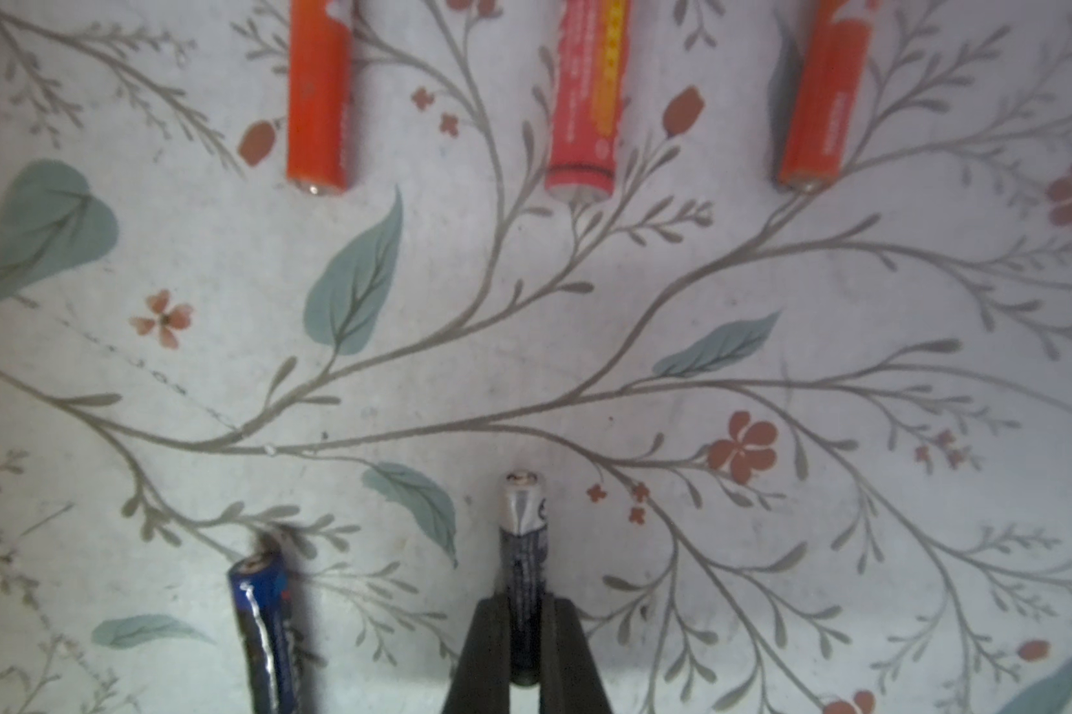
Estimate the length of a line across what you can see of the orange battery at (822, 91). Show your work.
True size ~ 1.0 cm
Edges: (800, 86), (854, 98)
Size in pixels = sqrt((854 - 800)**2 + (98 - 86)**2) = 55 px
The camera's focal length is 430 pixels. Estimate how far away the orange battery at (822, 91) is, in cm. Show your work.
Distance from the camera = focal length * true size / size in pixels = 430 * 1.0 / 55 = 7.8 cm
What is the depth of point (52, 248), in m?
0.085
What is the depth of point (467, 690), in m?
0.068
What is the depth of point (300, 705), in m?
0.095
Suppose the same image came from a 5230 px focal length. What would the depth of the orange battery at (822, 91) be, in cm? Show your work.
Distance from the camera = focal length * true size / size in pixels = 5230 * 1.0 / 55 = 95.1 cm
